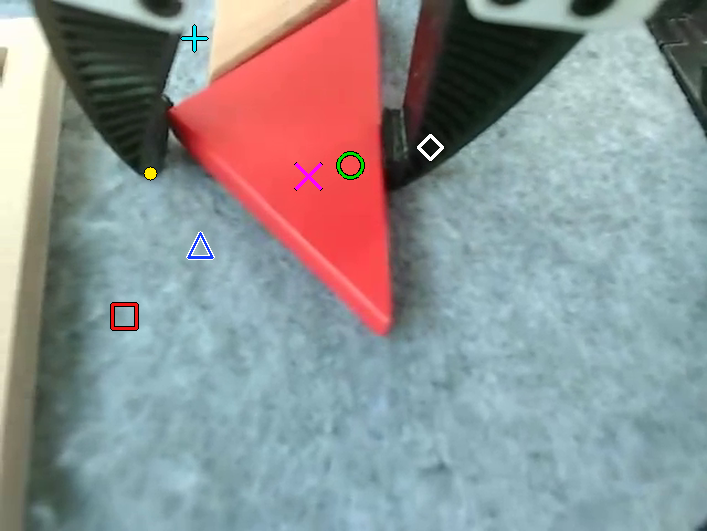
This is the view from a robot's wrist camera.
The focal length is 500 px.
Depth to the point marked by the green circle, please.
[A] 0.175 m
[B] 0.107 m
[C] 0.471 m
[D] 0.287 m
B
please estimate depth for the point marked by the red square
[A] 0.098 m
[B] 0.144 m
A
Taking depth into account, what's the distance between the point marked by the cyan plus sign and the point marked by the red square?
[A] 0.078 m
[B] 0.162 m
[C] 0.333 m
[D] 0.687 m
A
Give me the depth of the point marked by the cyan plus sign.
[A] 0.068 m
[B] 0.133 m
B
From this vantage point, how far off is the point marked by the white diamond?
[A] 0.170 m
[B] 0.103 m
B
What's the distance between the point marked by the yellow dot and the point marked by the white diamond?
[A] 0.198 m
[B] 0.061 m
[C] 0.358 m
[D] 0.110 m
B
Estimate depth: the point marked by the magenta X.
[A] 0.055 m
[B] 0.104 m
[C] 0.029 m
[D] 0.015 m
B
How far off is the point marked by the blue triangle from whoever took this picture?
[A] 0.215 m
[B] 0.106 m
B
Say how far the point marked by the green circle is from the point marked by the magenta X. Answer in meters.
0.010 m.
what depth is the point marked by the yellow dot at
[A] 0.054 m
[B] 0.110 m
B
